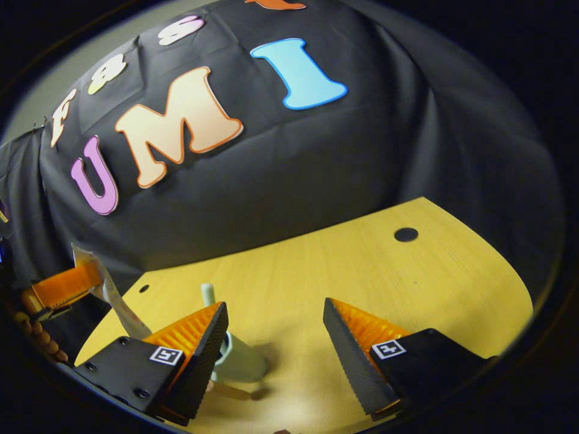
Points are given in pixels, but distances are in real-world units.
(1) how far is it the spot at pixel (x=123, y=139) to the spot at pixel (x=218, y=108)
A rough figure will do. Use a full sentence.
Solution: The Euclidean distance from the spot at pixel (x=123, y=139) to the spot at pixel (x=218, y=108) measures 33 centimeters.
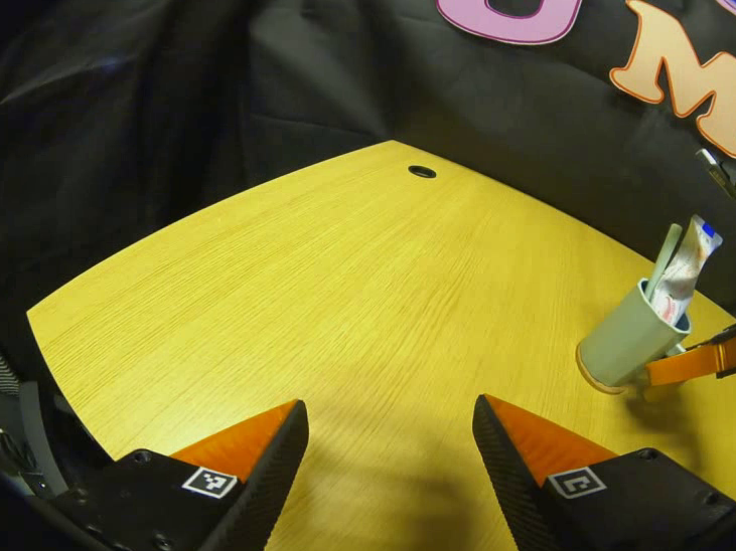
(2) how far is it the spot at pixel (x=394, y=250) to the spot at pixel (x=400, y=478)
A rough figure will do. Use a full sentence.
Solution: The Euclidean distance from the spot at pixel (x=394, y=250) to the spot at pixel (x=400, y=478) measures 27 centimeters.
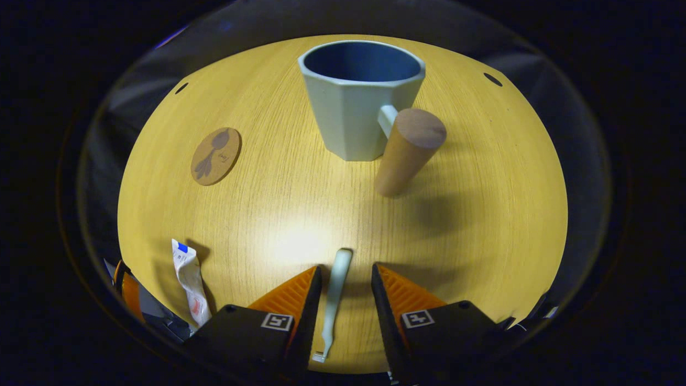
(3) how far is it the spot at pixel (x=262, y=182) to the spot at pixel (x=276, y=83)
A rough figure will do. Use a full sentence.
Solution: The Euclidean distance from the spot at pixel (x=262, y=182) to the spot at pixel (x=276, y=83) measures 17 centimeters.
